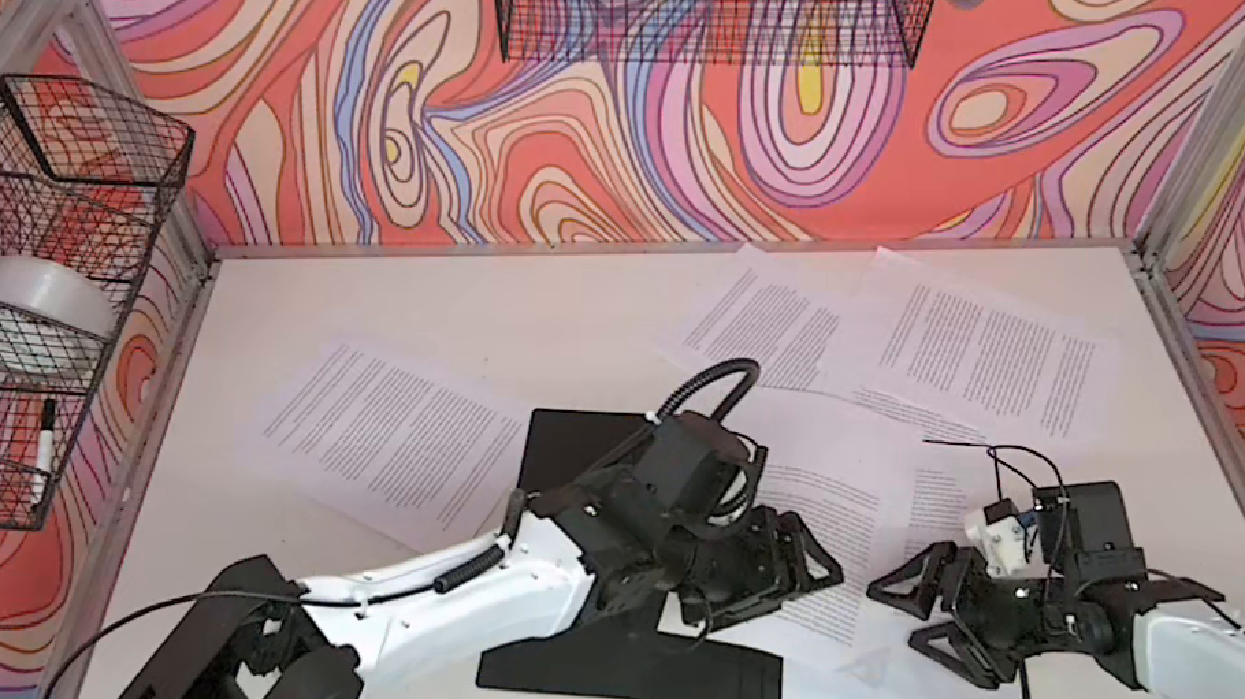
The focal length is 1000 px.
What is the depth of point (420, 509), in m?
1.00
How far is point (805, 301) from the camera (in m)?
1.20
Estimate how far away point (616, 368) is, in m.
1.12
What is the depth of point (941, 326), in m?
1.17
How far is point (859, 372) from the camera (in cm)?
112.7
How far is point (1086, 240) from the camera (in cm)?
128.9
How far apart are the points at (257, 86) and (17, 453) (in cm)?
50.9
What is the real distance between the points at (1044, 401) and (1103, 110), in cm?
34.6
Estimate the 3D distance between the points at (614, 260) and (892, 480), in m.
0.45
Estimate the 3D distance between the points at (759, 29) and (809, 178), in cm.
21.8
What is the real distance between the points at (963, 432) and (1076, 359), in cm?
18.5
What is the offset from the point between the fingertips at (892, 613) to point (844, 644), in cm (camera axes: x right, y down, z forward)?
-4.1, 3.0, 0.8
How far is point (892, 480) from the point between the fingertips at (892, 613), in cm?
16.0
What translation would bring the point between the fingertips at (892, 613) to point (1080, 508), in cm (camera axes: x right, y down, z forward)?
9.6, -11.9, -16.0
